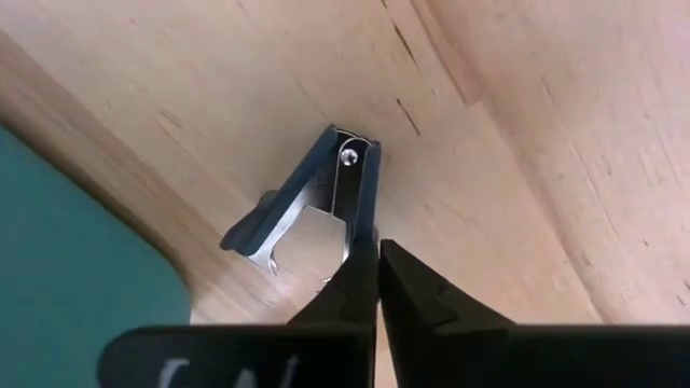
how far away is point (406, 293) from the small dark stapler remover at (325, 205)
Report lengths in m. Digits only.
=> 0.055
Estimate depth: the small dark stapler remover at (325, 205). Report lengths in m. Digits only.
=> 0.120
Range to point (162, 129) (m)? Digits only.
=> 0.121
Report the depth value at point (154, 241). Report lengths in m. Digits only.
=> 0.151
